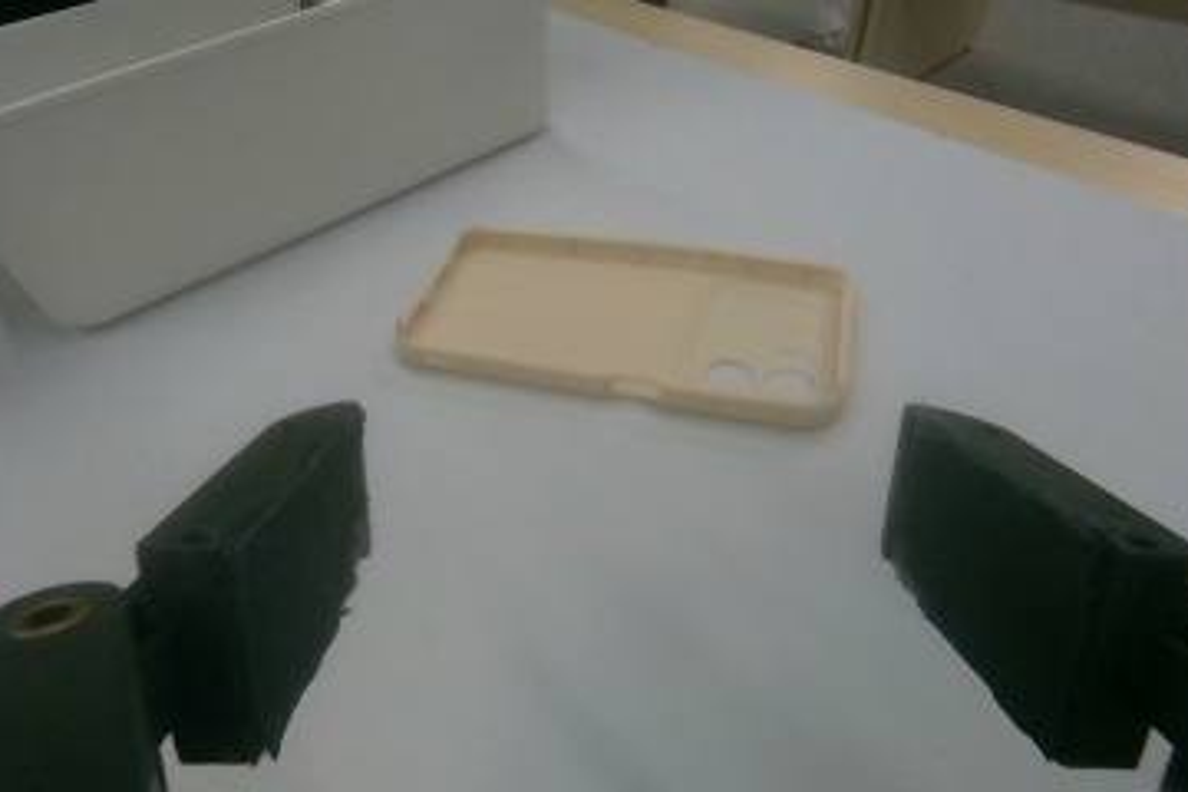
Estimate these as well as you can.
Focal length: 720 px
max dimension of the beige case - 171 millimeters
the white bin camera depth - 297 millimeters
